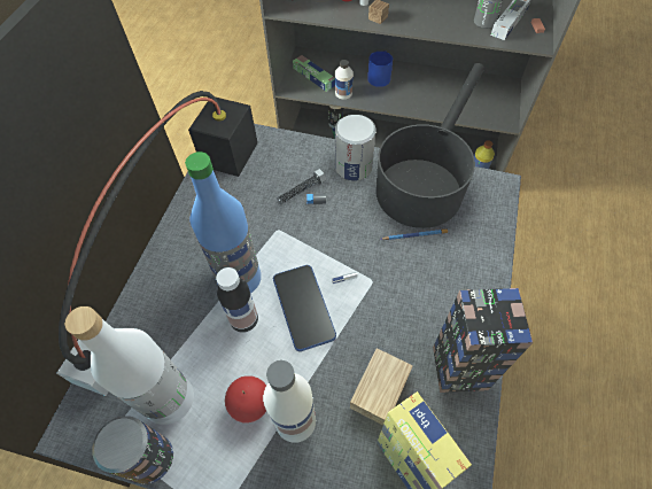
viewer distance to pixel (285, 386): 0.53 m
range to the phone located at (304, 308): 0.82 m
camera depth of pixel (114, 452): 0.60 m
the phone located at (304, 308) ↔ the bottle located at (220, 224) distance: 0.22 m
distance pixel (102, 254) to the block located at (380, 386): 0.66 m
